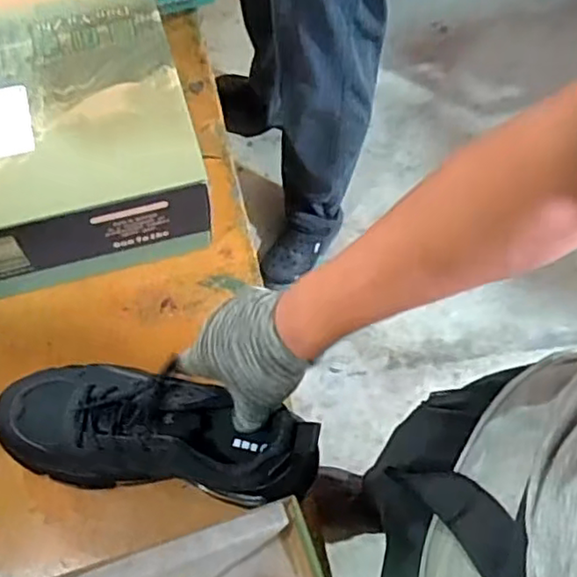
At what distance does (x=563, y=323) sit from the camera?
1591 mm

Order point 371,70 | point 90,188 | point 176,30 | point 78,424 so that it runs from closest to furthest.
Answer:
point 78,424 → point 90,188 → point 176,30 → point 371,70

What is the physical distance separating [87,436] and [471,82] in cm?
164.0

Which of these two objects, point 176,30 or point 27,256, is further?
point 176,30

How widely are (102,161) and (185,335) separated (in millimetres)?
195

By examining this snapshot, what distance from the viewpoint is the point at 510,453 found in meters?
0.401

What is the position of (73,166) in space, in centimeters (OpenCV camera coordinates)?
(-20.4, -11.5, 61.3)

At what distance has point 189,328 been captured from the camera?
0.686m

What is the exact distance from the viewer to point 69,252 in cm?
65.0

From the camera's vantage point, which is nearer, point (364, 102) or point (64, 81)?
point (64, 81)

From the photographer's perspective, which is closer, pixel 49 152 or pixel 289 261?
pixel 49 152

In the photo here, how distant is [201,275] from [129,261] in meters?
0.080

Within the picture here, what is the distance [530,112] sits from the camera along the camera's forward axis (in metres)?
0.387

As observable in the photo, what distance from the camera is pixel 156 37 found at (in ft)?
2.258

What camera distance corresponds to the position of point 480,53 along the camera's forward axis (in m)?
1.906

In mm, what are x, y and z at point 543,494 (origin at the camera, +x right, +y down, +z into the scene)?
(127, 103, 327)

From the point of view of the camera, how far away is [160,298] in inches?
27.58

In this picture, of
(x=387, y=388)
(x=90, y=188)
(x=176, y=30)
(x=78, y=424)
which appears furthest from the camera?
(x=387, y=388)

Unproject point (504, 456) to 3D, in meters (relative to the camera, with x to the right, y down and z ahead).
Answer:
(0.133, 0.104, 0.404)

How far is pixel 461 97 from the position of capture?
6.064 feet

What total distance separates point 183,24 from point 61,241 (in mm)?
382

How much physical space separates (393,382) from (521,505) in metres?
1.156

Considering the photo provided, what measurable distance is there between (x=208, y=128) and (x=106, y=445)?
1.416 ft
